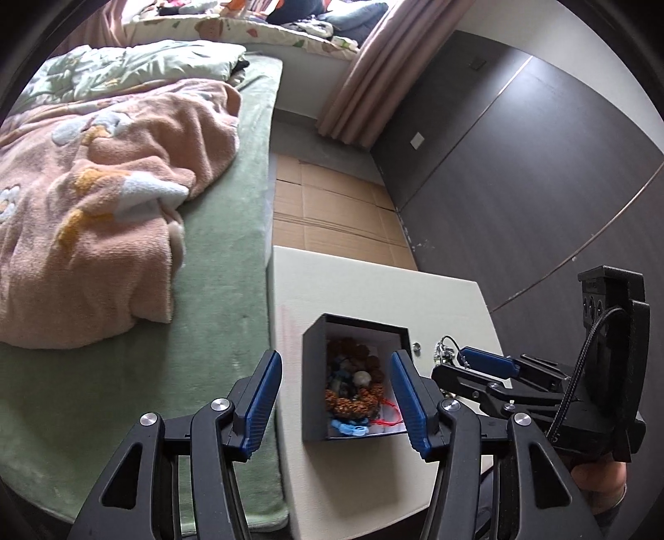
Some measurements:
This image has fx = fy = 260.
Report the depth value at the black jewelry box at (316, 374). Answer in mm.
221
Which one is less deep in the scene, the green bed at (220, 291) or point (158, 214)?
point (158, 214)
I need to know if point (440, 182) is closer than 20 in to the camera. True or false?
false
